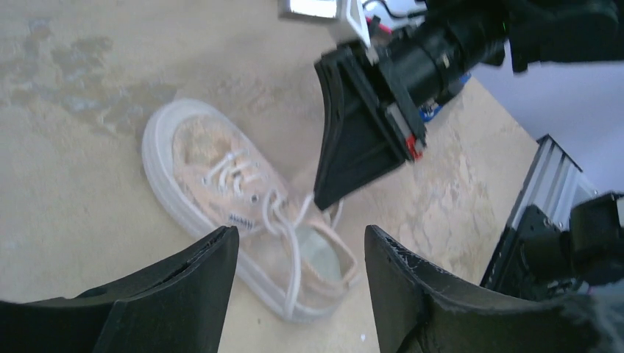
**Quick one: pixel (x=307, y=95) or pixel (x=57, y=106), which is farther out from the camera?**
pixel (x=307, y=95)

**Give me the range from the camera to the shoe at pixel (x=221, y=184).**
0.27 m

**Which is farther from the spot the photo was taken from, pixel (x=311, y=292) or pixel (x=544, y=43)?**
pixel (x=311, y=292)

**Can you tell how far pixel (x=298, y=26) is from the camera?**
0.47 m

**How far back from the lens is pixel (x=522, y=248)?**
0.45 m

